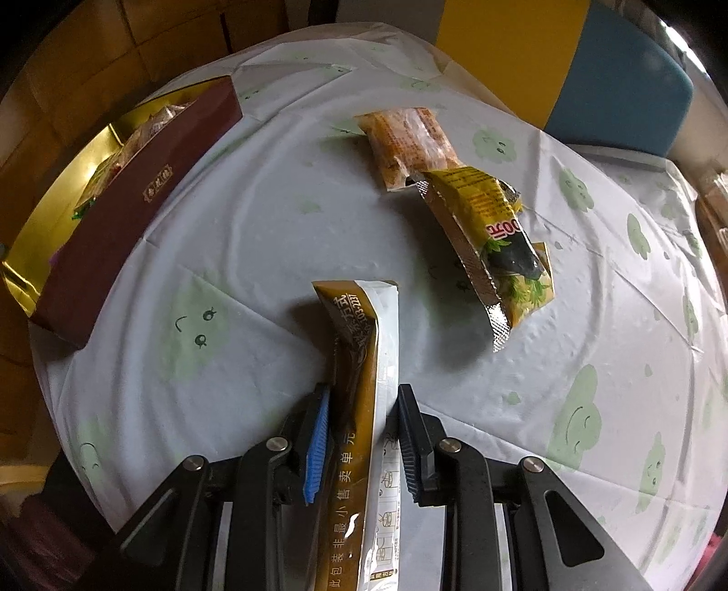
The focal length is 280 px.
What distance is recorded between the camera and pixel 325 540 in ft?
0.241

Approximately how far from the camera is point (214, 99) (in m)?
0.167

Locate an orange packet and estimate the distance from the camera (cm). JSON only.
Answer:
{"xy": [410, 141], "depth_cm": 16.7}

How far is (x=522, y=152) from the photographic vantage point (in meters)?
0.204

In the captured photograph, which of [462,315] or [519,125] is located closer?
[462,315]

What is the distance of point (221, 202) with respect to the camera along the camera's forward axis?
16.6cm

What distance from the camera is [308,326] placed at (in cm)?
13.8

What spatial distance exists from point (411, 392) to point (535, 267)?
90 mm

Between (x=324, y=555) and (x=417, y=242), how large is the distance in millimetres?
161

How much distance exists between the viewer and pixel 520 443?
0.118 m

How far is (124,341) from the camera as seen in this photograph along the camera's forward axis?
127 mm

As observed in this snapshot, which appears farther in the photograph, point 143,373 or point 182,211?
point 182,211

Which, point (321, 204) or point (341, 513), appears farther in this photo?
point (321, 204)

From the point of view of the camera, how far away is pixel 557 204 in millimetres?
180

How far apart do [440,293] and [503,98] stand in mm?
763

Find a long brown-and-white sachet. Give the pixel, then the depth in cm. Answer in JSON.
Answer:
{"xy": [364, 364], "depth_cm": 10.7}

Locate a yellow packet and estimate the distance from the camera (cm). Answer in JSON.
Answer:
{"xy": [492, 237], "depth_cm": 13.0}

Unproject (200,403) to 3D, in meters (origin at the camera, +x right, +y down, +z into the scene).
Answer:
(-0.080, 0.043, 0.120)

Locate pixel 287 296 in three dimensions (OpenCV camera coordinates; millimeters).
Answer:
(-38, -11, 143)

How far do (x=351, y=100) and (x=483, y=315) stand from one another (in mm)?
244
